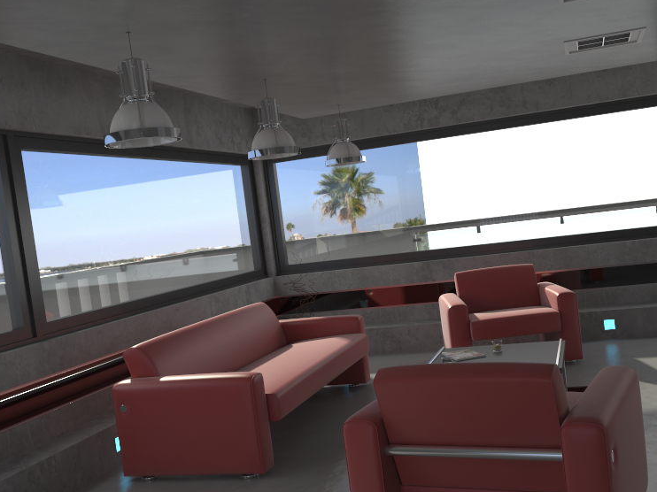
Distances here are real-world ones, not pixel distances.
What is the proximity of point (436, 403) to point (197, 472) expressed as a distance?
2.27 meters

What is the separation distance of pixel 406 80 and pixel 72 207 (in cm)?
290

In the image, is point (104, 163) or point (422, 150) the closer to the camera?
point (104, 163)

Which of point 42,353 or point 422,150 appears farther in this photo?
point 422,150

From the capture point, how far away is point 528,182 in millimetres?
8748

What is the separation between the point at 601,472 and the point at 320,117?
6777mm

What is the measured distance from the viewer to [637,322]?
7946 millimetres

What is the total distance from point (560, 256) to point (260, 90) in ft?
13.3

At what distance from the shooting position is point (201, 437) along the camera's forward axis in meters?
4.99

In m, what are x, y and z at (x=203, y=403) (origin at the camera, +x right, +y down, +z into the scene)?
(-0.79, 1.00, 4.97)

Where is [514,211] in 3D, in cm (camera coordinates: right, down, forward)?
(210, -38, 882)

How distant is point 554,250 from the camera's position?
8.52 metres

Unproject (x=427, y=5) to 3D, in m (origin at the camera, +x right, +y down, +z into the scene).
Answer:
(0.53, -1.28, 4.23)

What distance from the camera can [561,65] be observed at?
22.2 feet

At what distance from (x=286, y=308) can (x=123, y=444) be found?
4.48m

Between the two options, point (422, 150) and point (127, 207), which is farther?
point (422, 150)

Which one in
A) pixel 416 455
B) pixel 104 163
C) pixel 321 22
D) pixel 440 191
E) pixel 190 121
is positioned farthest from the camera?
pixel 440 191

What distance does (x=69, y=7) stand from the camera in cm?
354

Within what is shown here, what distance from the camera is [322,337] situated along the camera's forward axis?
7209mm

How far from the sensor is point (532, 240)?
8.72 meters

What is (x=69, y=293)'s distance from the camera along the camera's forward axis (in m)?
6.08

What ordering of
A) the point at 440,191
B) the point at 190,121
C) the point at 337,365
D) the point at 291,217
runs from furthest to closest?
the point at 291,217 > the point at 440,191 > the point at 190,121 > the point at 337,365

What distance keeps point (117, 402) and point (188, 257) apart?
2.90 m
